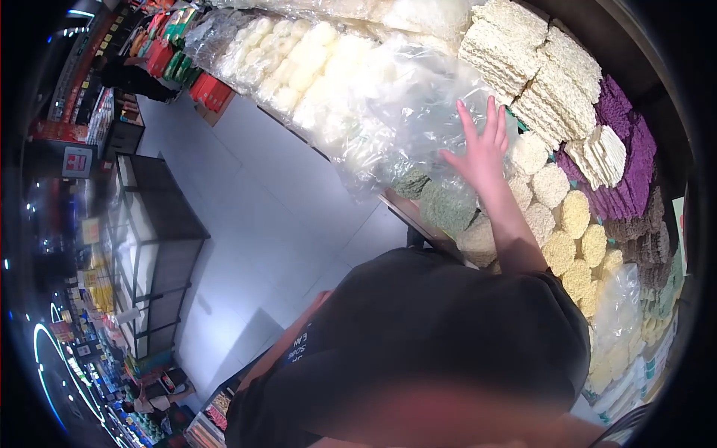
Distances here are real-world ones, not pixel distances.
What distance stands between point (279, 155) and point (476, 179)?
154.8cm

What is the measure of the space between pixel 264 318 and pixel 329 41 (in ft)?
6.077

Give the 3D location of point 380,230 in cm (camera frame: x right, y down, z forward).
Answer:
(18.3, 4.8, 142.9)

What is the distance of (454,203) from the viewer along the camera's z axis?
0.477 meters

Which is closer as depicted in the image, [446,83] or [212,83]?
[446,83]

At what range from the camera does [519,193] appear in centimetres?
42.6

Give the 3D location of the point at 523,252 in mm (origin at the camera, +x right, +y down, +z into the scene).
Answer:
(323, 56, 336)

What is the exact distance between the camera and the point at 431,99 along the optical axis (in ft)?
1.263

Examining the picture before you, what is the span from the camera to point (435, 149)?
0.469 m

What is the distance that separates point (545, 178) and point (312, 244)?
142.4 centimetres

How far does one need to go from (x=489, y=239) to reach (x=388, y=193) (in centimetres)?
41.1

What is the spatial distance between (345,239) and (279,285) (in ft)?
2.084

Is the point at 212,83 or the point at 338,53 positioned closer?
the point at 338,53

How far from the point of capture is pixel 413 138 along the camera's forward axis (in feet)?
1.524

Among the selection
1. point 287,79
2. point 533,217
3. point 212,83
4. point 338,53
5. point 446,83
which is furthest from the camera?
point 212,83

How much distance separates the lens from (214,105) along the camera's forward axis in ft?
5.180

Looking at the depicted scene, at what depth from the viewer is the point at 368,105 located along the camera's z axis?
42.7 cm

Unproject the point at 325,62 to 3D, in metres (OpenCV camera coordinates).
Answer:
(-0.082, -0.506, 0.595)

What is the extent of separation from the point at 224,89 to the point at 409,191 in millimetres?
1941

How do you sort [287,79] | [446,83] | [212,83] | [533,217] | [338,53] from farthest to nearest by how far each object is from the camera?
[212,83], [287,79], [338,53], [533,217], [446,83]

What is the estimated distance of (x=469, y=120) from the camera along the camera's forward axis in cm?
33.5

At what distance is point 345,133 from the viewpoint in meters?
0.561
